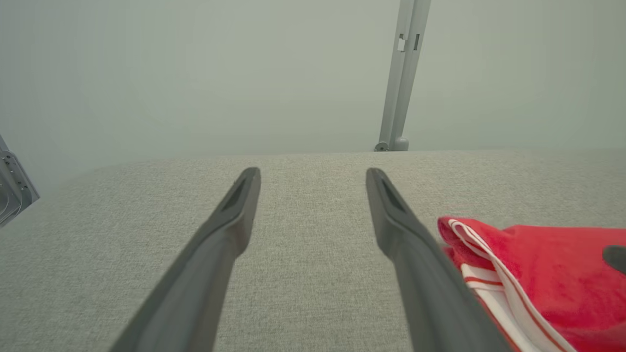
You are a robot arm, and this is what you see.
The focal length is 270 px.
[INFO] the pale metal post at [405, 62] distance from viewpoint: 61cm
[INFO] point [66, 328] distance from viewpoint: 17cm
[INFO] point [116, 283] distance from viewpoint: 20cm
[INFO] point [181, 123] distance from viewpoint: 64cm
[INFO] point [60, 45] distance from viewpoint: 52cm
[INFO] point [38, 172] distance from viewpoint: 67cm
